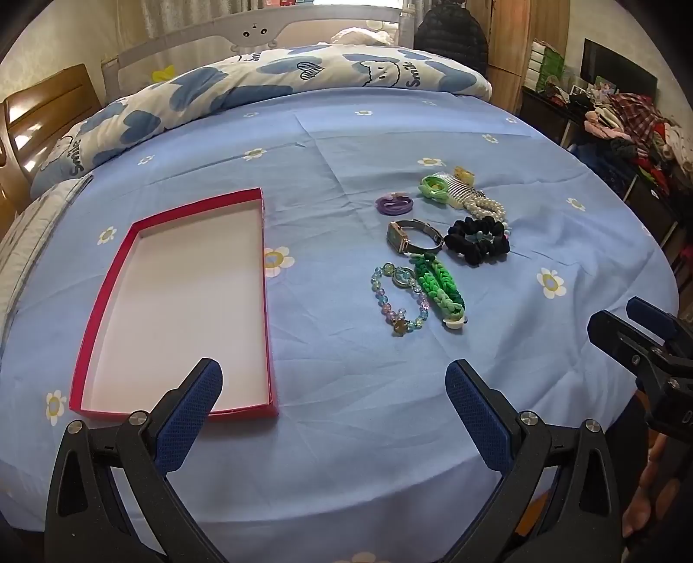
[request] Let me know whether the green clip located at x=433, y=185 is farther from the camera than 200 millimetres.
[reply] Yep.
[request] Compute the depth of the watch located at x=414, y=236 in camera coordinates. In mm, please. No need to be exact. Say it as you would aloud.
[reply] Three hundred three millimetres.
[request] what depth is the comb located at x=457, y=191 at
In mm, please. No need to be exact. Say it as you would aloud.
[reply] Three hundred forty-five millimetres.
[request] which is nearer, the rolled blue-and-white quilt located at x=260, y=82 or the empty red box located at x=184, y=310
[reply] The empty red box.
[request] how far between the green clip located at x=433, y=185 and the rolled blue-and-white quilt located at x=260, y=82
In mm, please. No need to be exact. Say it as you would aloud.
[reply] Seven hundred millimetres.
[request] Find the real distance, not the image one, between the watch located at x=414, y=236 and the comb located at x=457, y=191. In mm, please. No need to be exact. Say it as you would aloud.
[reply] One hundred twenty-five millimetres.
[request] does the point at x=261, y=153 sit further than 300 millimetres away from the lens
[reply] Yep.
